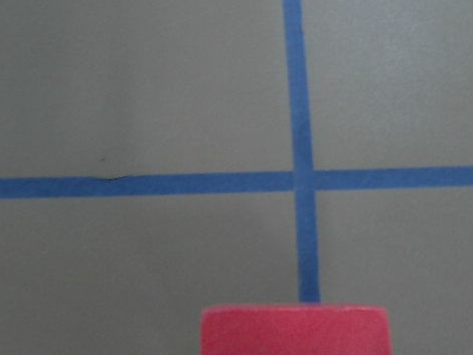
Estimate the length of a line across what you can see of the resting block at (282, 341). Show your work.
Physical size ≈ 5.9 cm
Opposite edges: (201, 341), (389, 341)
Size in the image = 389 - 201 = 188 px
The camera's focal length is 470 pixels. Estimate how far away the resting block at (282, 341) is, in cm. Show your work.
Depth = focal length × physical size / size in the image = 470 × 5.9 / 188 = 14.8 cm
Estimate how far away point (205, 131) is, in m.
0.235
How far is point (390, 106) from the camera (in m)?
0.239
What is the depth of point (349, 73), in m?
0.244
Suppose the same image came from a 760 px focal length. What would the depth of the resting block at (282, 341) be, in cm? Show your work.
Depth = focal length × physical size / size in the image = 760 × 5.9 / 188 = 23.9 cm
